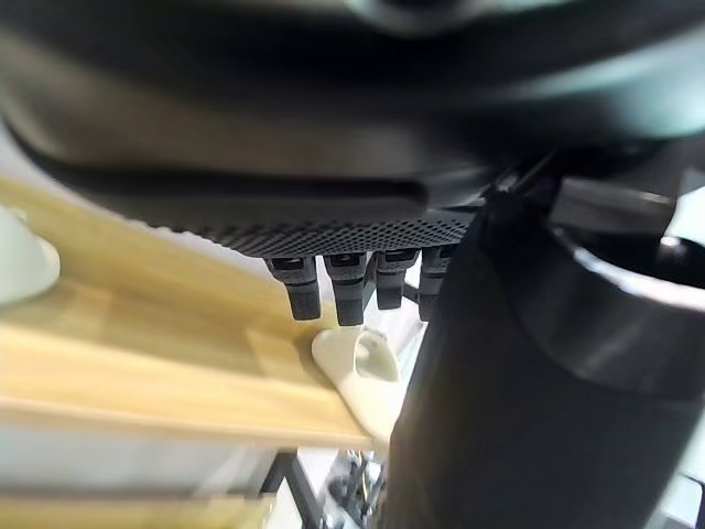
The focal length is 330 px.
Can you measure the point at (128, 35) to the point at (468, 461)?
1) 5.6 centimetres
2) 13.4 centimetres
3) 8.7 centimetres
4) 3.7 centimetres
3
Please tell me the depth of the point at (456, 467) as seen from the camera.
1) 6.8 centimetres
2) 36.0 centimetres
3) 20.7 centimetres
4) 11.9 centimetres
1
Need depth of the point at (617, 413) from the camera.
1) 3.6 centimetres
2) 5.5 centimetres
2
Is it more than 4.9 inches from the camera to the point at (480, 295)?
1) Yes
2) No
2
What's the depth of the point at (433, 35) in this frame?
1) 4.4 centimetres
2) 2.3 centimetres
1
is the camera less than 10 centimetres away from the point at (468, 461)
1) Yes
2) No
1
